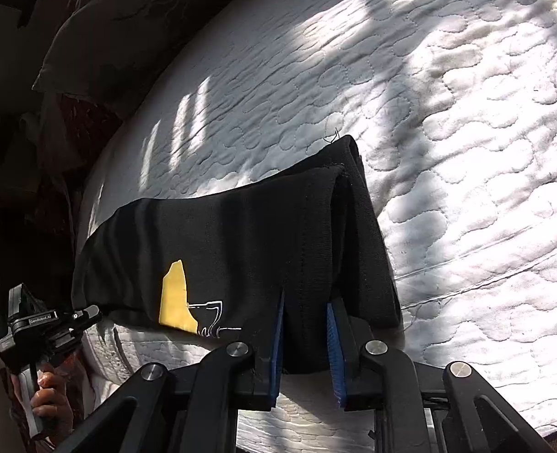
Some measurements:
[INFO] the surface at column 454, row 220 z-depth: 11.0 cm
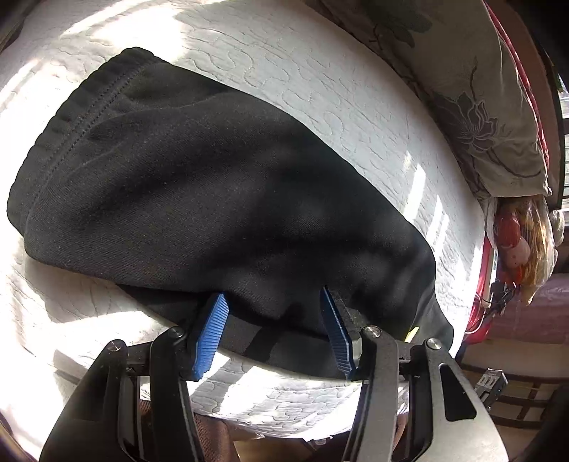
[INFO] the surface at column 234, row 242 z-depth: 11.0 cm
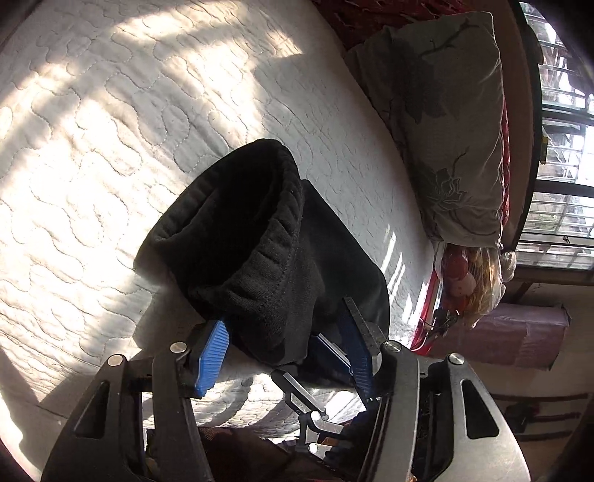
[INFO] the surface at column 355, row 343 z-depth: 9.2 cm
